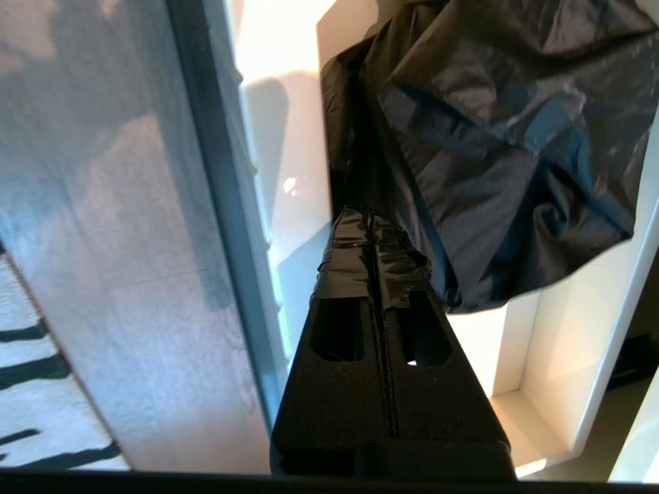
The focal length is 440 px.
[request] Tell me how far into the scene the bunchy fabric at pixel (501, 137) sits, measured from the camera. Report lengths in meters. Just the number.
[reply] 0.147
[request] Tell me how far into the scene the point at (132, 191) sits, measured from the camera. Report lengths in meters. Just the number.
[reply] 0.506
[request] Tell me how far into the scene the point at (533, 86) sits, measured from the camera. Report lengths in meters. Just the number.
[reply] 0.141
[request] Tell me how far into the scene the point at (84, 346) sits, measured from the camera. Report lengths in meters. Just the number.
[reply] 0.584
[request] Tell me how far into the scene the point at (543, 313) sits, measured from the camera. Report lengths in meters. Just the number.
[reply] 0.333
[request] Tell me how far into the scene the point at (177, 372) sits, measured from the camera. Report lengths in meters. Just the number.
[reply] 0.652
